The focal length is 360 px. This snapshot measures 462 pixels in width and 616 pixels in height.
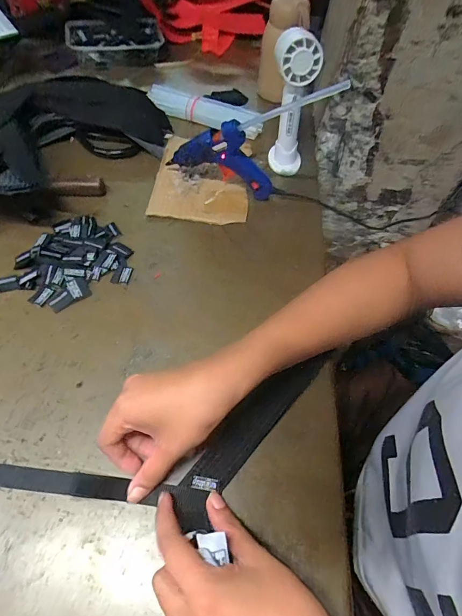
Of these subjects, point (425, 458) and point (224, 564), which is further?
point (425, 458)

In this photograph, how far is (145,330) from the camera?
375mm

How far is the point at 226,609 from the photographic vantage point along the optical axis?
0.684ft

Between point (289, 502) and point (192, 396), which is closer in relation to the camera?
point (192, 396)

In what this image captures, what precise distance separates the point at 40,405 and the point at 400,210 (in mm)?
571

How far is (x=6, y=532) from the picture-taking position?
0.898ft

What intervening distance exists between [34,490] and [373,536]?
31.2 centimetres

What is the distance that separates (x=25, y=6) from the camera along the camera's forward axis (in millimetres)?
714

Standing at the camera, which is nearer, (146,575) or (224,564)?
(224,564)

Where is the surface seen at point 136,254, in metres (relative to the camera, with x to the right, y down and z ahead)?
(-0.112, -0.064, 0.433)

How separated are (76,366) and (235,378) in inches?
6.62

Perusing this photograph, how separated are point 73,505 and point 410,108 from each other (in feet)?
1.826

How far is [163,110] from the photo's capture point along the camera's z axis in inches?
22.95

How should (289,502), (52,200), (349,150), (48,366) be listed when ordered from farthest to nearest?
1. (349,150)
2. (52,200)
3. (48,366)
4. (289,502)

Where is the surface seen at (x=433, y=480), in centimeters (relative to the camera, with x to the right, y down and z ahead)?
(14.0, 11.9, 25.0)

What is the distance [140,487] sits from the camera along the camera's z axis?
0.282 metres

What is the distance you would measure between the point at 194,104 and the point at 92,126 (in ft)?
0.520

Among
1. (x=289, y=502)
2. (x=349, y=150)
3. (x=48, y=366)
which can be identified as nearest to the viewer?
(x=289, y=502)

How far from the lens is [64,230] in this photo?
442 millimetres

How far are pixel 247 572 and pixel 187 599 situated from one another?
0.129 ft

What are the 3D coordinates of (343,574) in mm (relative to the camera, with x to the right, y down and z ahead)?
(85, 202, 275)

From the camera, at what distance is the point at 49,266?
1.317 feet

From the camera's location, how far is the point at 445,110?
0.448 meters
